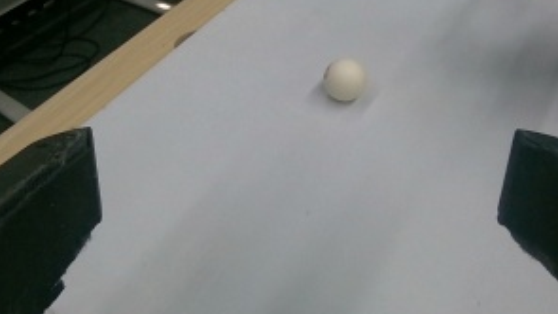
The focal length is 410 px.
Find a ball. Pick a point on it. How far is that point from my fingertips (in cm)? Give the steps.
Where the fingertips would meet: pixel (297, 142), depth ~ 11.4 cm
Ball: pixel (345, 80), depth ~ 37.2 cm
Ahead = object depth - fingertip depth = 37.2 - 11.4 = 25.8 cm
Right of the fingertips ~ 6.5 cm
Down from the fingertips ~ -3.9 cm
Straight-line distance = sqrt(ahead**2 + right**2 + down**2) = sqrt(25.8**2 + 6.5**2 + (-3.9)**2) = 26.9 cm
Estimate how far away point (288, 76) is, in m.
0.433
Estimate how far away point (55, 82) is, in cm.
157.7
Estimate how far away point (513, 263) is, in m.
0.278
